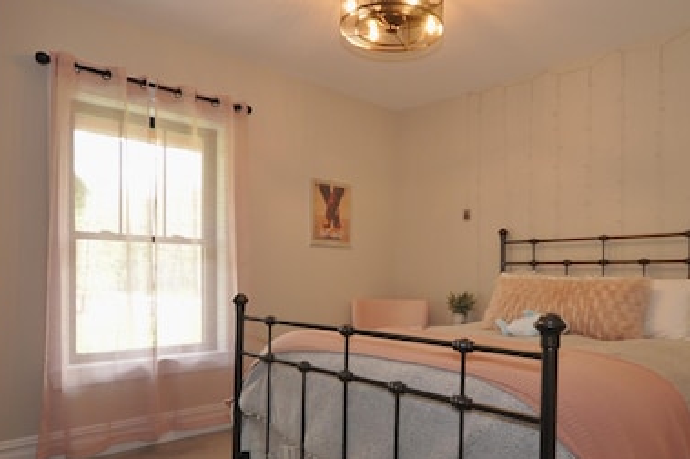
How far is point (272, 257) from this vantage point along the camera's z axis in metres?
3.86

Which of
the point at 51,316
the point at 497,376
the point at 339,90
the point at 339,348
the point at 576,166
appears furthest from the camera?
the point at 339,90

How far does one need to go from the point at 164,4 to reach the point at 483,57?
1.96 m

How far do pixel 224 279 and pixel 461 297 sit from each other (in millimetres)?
1755

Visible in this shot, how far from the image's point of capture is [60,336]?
284cm

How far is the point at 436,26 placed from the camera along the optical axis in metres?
2.47

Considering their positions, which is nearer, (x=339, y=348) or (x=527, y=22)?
(x=339, y=348)

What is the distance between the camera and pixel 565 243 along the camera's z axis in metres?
3.45

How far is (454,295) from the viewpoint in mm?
4048

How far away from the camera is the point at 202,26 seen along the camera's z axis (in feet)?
11.0

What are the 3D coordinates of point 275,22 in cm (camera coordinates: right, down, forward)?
(-39, -120, 328)

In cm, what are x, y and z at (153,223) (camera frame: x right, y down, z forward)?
(-111, -2, 321)

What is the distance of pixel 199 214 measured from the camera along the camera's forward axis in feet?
11.3

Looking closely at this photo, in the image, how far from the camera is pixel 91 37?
10.5 feet

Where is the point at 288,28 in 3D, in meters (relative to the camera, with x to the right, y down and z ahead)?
(-0.32, -1.19, 3.34)

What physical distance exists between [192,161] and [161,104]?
36 cm

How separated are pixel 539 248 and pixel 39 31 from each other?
325cm

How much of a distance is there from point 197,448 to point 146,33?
2.51 meters

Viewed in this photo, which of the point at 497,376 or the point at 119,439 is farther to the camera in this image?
the point at 119,439

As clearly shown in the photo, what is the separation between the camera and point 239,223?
3545 mm

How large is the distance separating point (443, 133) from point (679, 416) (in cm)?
320

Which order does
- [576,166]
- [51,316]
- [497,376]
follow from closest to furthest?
1. [497,376]
2. [51,316]
3. [576,166]

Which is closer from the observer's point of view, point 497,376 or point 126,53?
point 497,376
